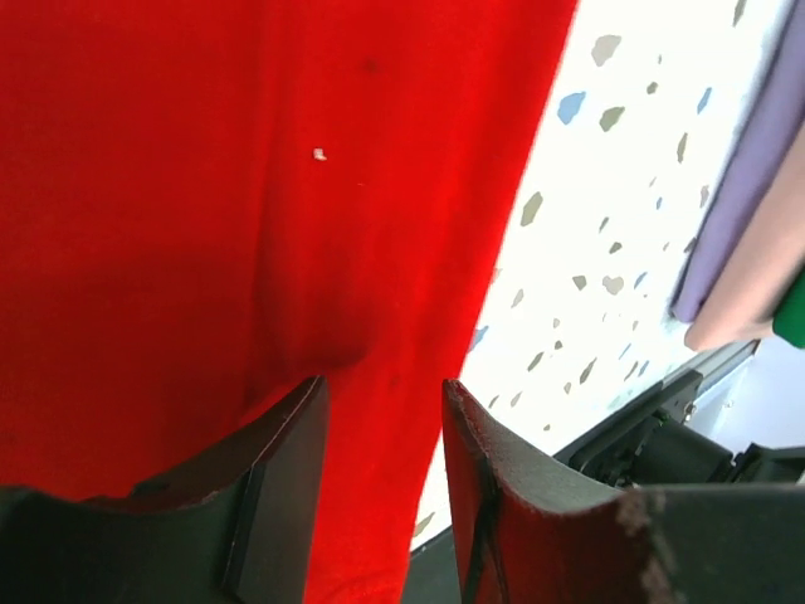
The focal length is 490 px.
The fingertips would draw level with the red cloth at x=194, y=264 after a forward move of 6 mm.
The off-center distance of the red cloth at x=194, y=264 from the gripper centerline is 44 mm left.
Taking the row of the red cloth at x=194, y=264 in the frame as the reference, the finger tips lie below it.
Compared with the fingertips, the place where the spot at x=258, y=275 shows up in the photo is higher.
